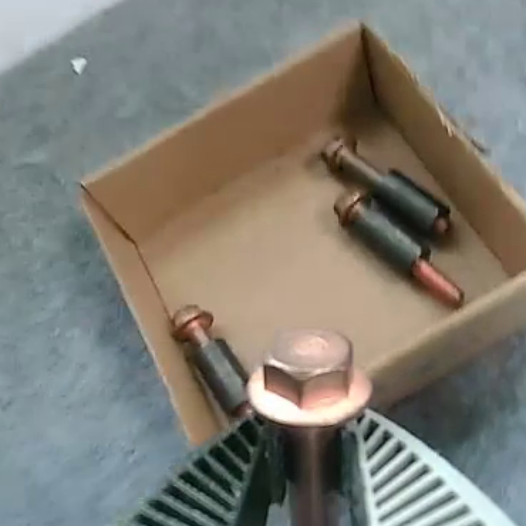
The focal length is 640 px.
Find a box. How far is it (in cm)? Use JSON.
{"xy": [213, 216], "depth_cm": 33.7}
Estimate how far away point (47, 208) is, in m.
0.36
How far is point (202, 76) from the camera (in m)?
0.38
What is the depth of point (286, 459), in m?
0.12
